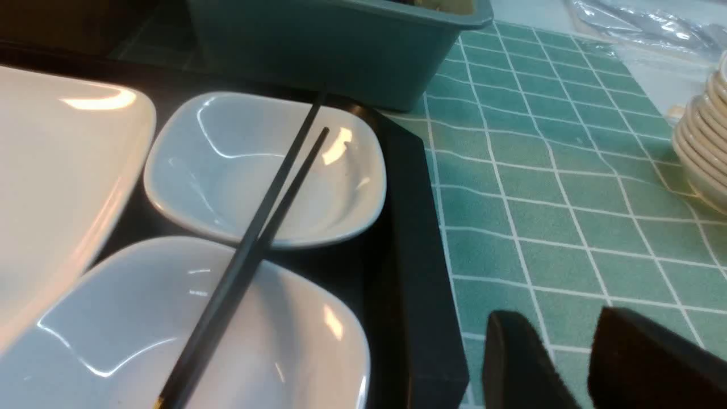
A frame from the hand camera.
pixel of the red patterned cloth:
no red patterned cloth in this image
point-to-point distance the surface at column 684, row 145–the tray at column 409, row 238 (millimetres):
266
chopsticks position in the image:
column 250, row 250
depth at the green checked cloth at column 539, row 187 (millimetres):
375
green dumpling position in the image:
no green dumpling in view
